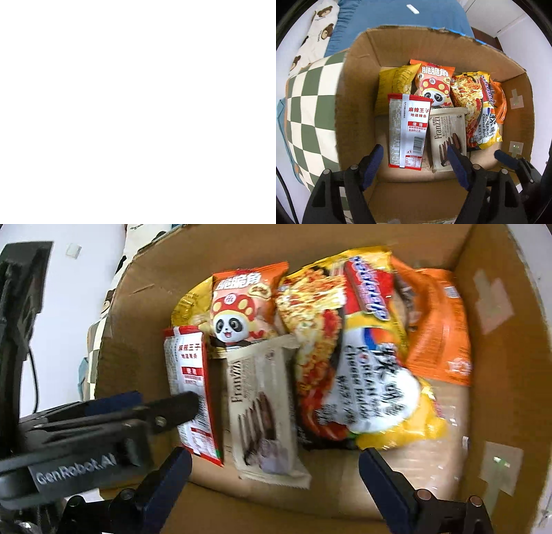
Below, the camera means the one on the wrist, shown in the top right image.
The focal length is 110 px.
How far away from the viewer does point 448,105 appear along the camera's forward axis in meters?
0.168

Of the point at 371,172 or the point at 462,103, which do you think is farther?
the point at 462,103

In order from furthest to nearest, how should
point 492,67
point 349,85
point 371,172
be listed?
point 492,67
point 349,85
point 371,172

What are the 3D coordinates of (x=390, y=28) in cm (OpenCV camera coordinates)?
(-2.8, -10.7, 9.2)

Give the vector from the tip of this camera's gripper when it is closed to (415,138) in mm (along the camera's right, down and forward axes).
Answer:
(3, -2, 24)

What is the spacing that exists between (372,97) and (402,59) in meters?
0.081

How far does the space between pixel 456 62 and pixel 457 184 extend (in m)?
0.229

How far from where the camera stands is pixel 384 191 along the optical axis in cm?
14.6

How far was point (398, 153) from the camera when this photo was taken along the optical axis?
0.162 m

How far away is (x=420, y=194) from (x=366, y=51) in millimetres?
235

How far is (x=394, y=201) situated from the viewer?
0.123 m

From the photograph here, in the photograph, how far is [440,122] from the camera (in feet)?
0.542

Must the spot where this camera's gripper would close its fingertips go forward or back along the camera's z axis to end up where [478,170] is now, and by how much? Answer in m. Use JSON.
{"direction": "back", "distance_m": 0.065}

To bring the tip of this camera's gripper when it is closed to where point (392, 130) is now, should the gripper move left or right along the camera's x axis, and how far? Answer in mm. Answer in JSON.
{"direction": "left", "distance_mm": 30}

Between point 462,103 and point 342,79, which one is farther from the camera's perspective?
point 462,103

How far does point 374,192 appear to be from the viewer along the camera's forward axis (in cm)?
13.7

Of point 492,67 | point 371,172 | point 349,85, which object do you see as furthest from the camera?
point 492,67

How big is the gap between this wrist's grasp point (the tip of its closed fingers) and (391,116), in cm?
4.8

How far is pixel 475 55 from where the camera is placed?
130 mm

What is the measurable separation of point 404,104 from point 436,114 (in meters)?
0.058

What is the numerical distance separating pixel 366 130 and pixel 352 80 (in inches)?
3.02

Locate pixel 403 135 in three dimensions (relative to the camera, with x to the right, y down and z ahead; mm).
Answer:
(-15, 28, 153)

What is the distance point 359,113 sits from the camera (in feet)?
0.411

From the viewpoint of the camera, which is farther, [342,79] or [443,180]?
[443,180]

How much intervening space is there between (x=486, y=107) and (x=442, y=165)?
0.436ft

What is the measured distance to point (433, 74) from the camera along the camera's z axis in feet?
0.527

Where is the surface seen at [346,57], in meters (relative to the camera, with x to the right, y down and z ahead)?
(-0.073, -0.064, 0.084)
